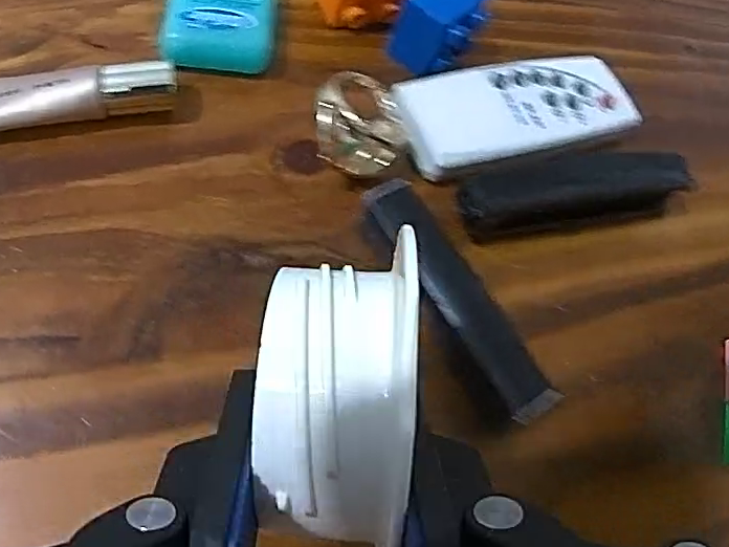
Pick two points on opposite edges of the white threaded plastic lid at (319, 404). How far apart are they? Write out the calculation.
Physical size ≈ 2.3 cm
Endpoints: (254, 402), (416, 409)
Size in pixels = √((416 - 254)² + (409 - 402)²) = 162 px
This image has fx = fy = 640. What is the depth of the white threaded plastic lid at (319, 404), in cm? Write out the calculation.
Distance = focal length · physical size / size in pixels = 640 · 2.3 / 162 = 9.1 cm
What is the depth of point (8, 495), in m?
0.151
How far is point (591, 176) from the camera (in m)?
0.205
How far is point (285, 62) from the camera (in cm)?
24.0
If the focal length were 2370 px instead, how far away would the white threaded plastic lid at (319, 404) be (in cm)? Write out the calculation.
Distance = focal length · physical size / size in pixels = 2370 · 2.3 / 162 = 33.6 cm
